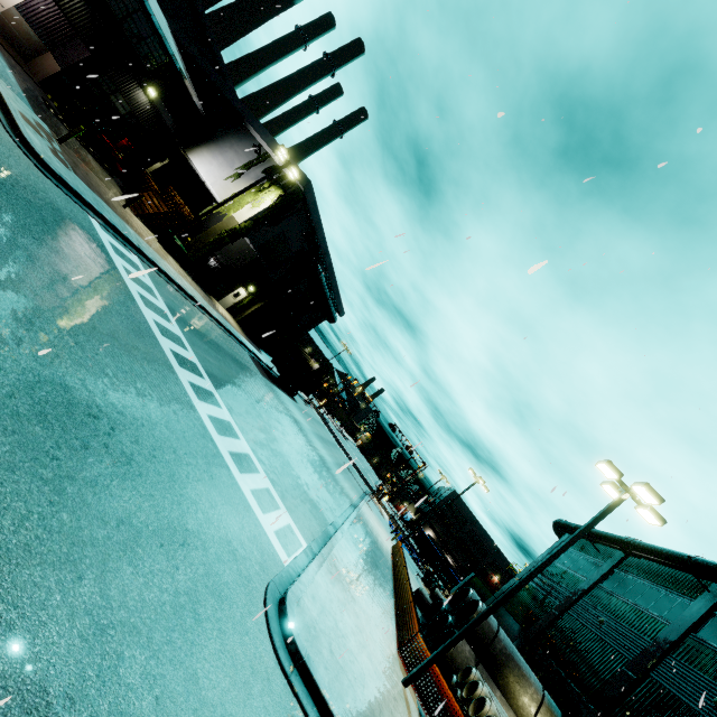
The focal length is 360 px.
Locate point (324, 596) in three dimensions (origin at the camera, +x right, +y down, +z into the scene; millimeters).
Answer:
(-946, 6589, 9922)

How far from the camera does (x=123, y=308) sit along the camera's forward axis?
1087 cm

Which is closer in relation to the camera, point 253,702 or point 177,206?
point 253,702

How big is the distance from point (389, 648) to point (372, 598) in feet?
7.32

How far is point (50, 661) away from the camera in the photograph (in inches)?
134

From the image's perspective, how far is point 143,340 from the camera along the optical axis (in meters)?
10.7

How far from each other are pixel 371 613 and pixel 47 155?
2021cm

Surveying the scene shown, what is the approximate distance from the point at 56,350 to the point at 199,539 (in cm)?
439

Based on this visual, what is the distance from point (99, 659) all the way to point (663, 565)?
27662 mm

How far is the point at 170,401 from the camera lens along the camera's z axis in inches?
380

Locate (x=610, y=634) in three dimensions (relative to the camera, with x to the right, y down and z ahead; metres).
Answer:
(14.31, 15.71, 20.39)

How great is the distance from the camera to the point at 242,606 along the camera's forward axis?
6703mm

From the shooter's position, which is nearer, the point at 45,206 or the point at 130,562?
the point at 130,562

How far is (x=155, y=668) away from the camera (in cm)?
432

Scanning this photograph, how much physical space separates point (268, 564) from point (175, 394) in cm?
521

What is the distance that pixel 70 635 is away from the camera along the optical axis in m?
3.70

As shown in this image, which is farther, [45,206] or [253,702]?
[45,206]

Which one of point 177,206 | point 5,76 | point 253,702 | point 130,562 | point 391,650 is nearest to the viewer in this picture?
point 130,562

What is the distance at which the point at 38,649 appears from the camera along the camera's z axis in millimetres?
3377

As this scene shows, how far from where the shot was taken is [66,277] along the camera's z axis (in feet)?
28.8

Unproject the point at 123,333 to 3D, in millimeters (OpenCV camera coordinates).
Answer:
(-6358, -683, 9711)

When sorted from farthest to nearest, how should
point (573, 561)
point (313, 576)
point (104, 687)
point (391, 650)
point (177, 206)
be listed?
point (573, 561) → point (177, 206) → point (391, 650) → point (313, 576) → point (104, 687)

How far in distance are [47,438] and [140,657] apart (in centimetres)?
312
